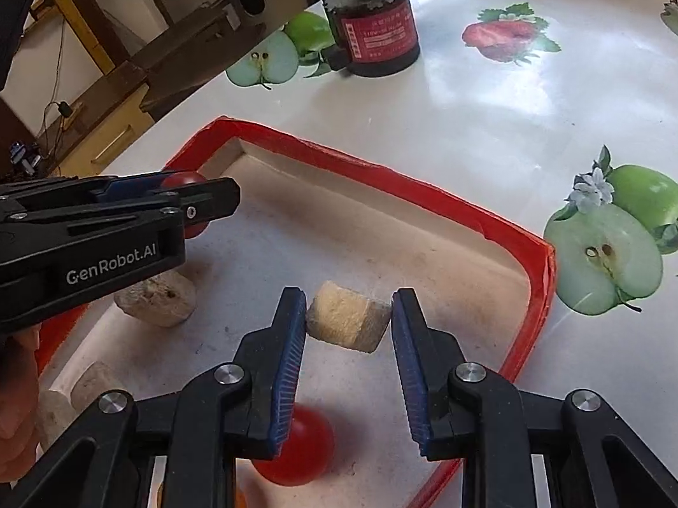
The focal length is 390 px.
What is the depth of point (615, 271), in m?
0.138
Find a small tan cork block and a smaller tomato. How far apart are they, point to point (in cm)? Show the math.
Small tan cork block: at (347, 318), depth ≈ 11.3 cm
Smaller tomato: at (305, 456), depth ≈ 11.0 cm
Gap in the image plane ≈ 5.2 cm
Depth gap = 11.3 − 11.0 = 0.3 cm
Straight-line distance = √(gap in the image plane² + depth gap²) = √(5.2² + 0.3²) = 5.2 cm
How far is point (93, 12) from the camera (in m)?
1.407
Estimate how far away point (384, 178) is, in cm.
16.9
